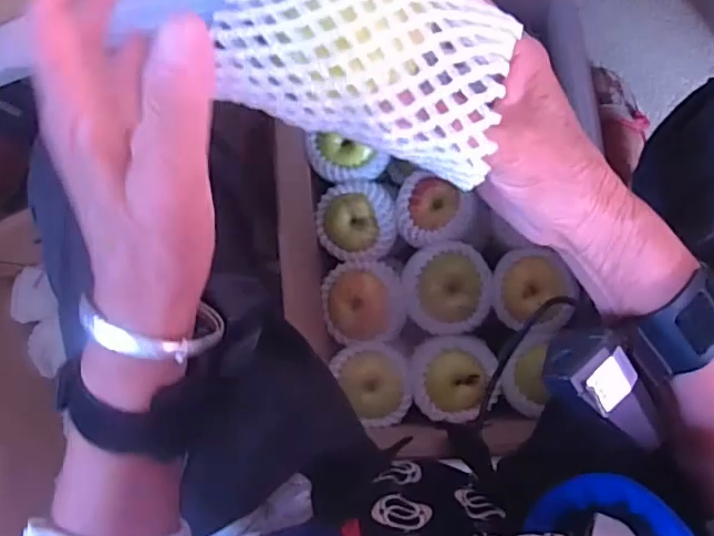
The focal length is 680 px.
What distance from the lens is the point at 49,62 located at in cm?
19.5

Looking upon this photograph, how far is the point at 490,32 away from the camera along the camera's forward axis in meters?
0.227

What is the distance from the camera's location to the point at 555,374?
27.4 cm

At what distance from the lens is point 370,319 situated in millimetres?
634

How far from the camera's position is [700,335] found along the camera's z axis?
0.263 meters

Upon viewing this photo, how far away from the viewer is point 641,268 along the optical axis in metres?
0.270

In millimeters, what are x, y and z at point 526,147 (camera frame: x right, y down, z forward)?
(62, -44, 243)

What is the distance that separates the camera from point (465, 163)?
0.765 feet

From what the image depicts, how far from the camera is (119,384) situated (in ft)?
0.766

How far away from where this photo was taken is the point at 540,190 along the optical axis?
0.254m
